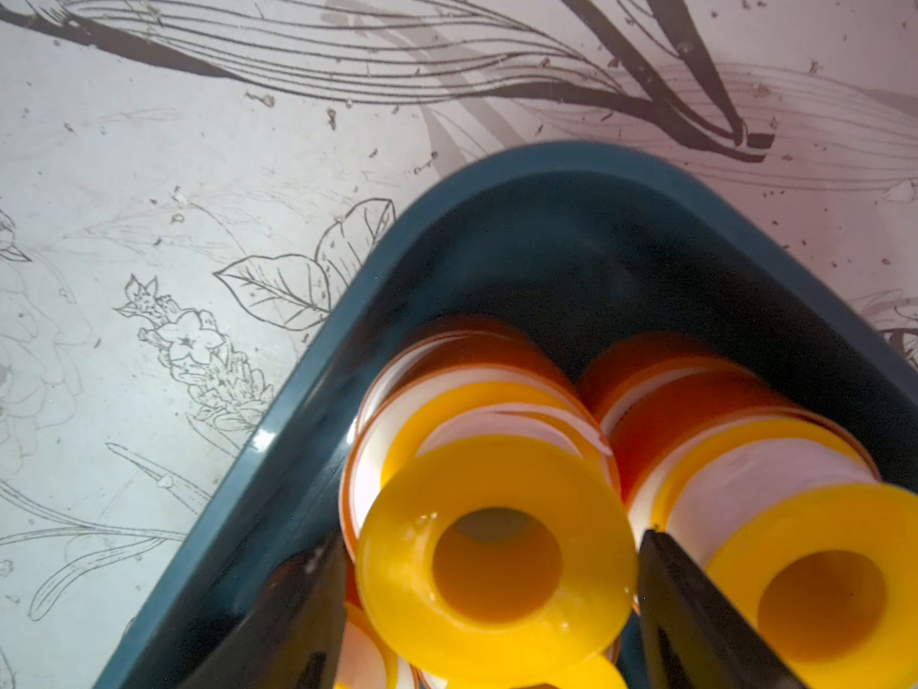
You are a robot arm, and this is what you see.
1. How far would my fingertips travel in a straight line to get to the topmost yellow-flanged roll located at x=417, y=579?
(a) 4 mm
(b) 2 mm
(c) 9 mm
(d) 19 mm
(d)
